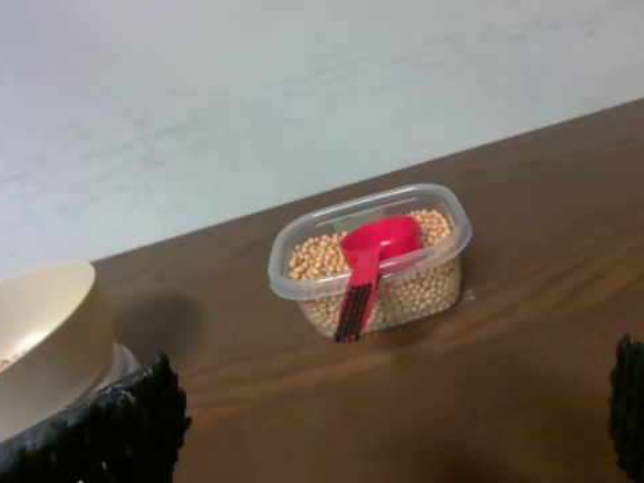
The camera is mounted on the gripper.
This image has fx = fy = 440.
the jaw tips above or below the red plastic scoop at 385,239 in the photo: below
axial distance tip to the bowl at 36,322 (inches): 9.3
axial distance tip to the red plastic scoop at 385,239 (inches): 9.7
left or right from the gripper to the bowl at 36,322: left
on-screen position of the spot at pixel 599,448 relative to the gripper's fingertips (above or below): below
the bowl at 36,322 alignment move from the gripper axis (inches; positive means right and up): -12.0, -5.9
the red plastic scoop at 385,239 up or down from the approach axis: down
